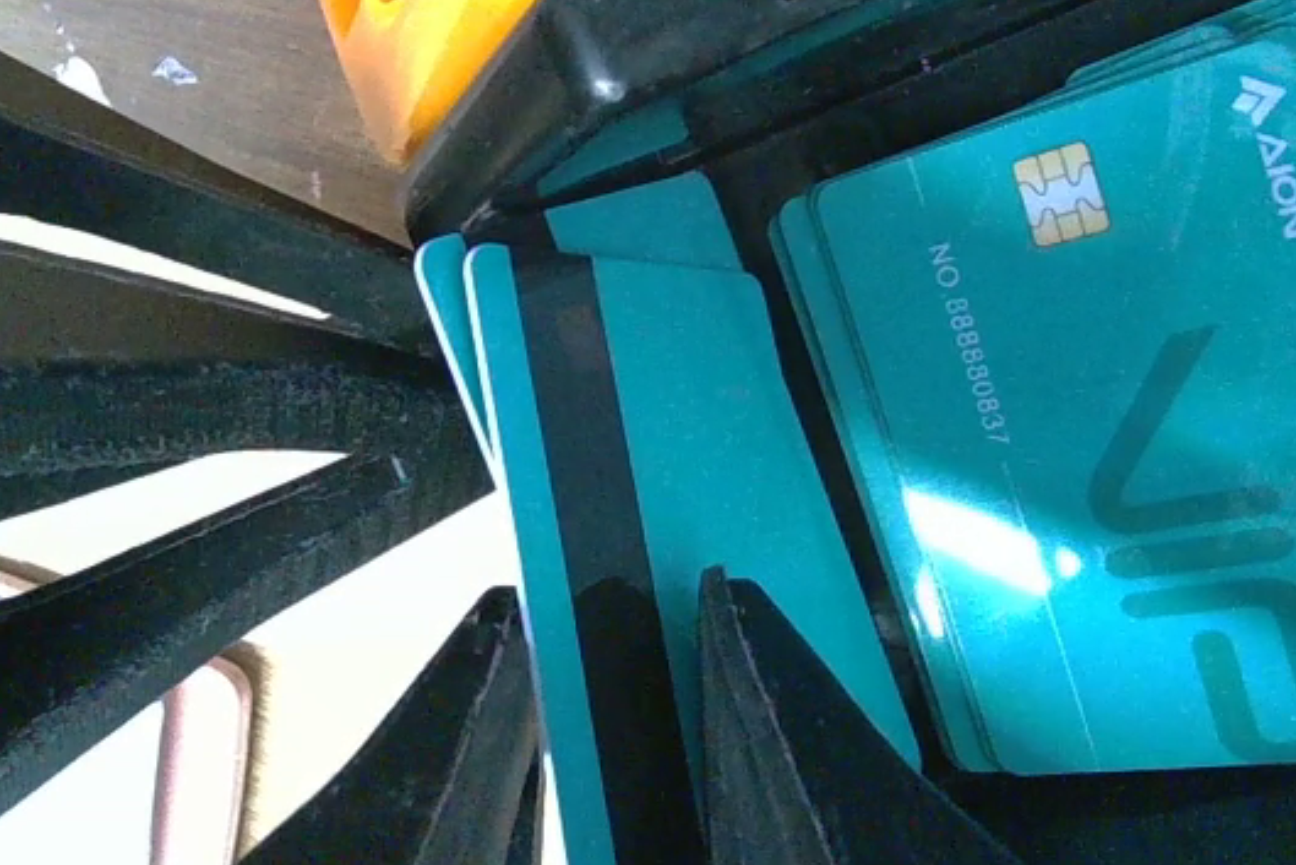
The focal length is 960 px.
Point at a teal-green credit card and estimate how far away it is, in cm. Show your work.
Location: (1113, 400)
Edges: (1039, 108), (1256, 761)
Size in pixels = √((1256 - 1039)² + (761 - 108)²) = 688 px
Actual size ≈ 8.5 cm
Depth = focal length × actual size / size in pixels = 960 × 8.5 / 688 = 11.9 cm
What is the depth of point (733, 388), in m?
0.12
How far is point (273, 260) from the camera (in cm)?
11.2
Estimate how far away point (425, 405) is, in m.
0.10
